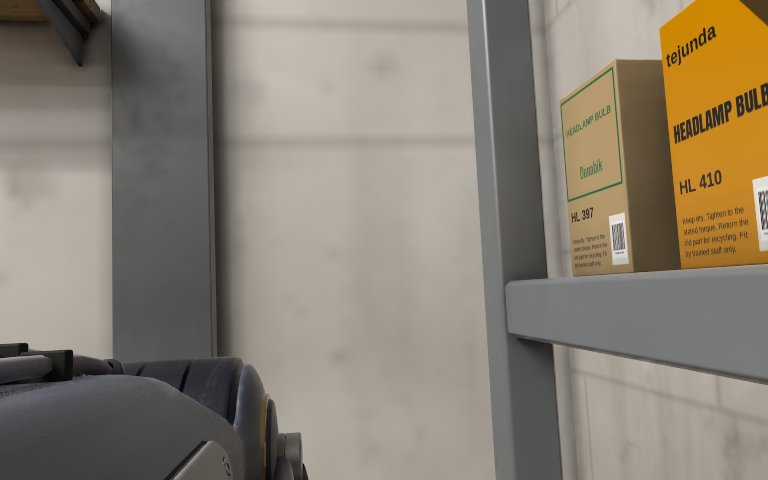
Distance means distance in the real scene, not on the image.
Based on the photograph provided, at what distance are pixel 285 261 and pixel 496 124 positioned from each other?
2.115 ft

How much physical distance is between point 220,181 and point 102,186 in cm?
17.8

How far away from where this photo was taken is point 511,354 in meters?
0.309

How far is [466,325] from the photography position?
95.1 centimetres

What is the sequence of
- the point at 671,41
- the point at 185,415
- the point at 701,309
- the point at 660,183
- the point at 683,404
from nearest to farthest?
the point at 185,415 → the point at 701,309 → the point at 671,41 → the point at 660,183 → the point at 683,404

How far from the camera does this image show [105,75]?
90.3 cm

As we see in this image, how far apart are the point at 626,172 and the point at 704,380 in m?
0.515

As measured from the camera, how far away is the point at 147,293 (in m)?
0.834

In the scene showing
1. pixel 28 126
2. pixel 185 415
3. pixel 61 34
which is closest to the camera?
pixel 185 415

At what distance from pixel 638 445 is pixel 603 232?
639 mm

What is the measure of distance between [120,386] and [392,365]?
0.832 meters

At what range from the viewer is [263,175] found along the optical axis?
0.925 meters

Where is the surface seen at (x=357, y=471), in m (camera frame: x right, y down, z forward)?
(-0.042, 0.366, 0.903)

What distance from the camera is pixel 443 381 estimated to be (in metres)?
0.937

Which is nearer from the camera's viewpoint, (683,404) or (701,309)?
(701,309)

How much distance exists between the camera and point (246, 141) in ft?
3.039

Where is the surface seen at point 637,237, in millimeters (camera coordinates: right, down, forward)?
(108, -1, 244)

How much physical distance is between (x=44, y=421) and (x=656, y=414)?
797mm

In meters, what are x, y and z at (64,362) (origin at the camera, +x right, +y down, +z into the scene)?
(-0.066, 0.025, 0.119)

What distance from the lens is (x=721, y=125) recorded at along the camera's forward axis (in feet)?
0.621

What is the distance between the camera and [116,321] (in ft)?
2.705

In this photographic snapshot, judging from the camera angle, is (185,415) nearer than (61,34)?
Yes

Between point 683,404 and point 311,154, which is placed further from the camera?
point 311,154
